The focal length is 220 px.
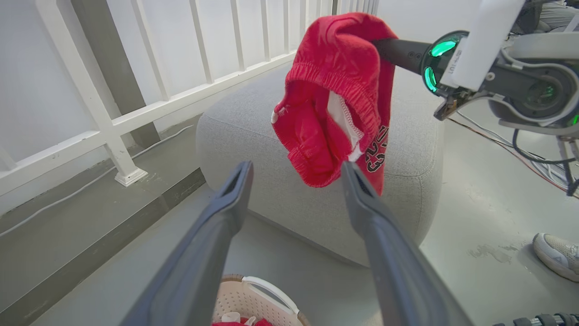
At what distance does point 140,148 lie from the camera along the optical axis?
2.719 feet

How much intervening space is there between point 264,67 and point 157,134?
56.4 centimetres

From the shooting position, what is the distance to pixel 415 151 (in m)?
0.371

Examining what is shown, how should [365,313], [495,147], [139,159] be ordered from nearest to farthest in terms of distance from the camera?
[365,313] → [139,159] → [495,147]

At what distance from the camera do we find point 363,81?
164 millimetres

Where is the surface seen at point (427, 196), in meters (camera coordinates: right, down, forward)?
(0.221, 0.064, 0.350)

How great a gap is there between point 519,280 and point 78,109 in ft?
4.394

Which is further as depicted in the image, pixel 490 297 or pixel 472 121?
pixel 472 121

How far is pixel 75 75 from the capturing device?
48.2 cm

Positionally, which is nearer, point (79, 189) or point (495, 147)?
point (79, 189)

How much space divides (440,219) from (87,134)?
3.299 feet

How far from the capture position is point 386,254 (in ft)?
0.218

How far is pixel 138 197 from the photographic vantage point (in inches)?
24.23

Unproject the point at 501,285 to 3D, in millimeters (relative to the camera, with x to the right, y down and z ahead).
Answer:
(507, 309, 496)

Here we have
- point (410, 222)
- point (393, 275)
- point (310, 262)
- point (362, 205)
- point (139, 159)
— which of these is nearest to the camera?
point (393, 275)

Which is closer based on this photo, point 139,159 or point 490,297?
point 490,297

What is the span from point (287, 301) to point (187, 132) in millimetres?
767

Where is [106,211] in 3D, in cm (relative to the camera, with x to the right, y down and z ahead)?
(-49.0, 14.8, 57.4)

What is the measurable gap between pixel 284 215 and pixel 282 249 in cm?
16.3

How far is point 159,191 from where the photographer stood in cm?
63.3

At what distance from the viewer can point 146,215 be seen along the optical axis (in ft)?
1.978

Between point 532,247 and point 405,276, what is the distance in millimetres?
848

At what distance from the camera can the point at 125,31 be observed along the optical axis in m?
0.700
